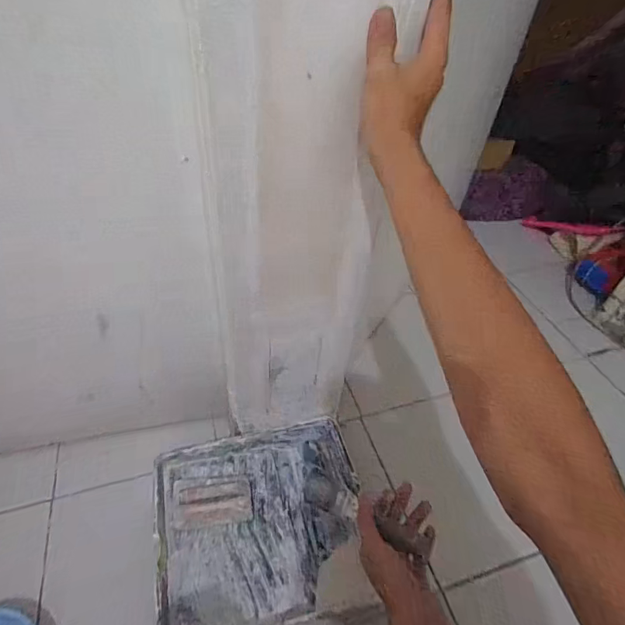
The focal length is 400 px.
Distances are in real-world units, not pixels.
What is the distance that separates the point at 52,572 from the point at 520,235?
1480mm

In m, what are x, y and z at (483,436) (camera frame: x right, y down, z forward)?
(0.116, 0.083, 0.304)

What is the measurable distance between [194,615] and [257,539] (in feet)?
0.422

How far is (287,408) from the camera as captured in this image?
0.765 m

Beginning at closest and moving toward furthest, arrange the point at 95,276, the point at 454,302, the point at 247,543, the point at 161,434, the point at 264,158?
the point at 454,302 → the point at 264,158 → the point at 95,276 → the point at 247,543 → the point at 161,434

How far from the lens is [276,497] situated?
75.3 cm

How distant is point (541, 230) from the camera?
1.372 m

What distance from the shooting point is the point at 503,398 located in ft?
0.974

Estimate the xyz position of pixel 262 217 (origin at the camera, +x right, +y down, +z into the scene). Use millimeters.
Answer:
(-56, -105, 427)

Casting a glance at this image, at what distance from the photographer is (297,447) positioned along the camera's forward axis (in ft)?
2.723

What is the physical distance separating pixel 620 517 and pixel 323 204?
1.114 ft

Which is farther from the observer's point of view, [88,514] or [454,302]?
[88,514]

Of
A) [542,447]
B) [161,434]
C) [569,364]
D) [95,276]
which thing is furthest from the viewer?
[569,364]

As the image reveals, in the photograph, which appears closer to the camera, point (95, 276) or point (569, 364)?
point (95, 276)

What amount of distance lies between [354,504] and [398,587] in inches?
4.06

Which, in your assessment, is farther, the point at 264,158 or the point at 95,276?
the point at 95,276

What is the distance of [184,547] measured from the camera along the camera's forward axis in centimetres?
67.5

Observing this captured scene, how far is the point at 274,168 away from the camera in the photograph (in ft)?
1.274

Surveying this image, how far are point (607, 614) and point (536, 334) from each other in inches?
5.85

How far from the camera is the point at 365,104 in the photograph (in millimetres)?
325

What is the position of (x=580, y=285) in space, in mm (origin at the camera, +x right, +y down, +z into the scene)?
(747, -85, 1207)

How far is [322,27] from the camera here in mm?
305

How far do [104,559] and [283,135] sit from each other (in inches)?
28.36
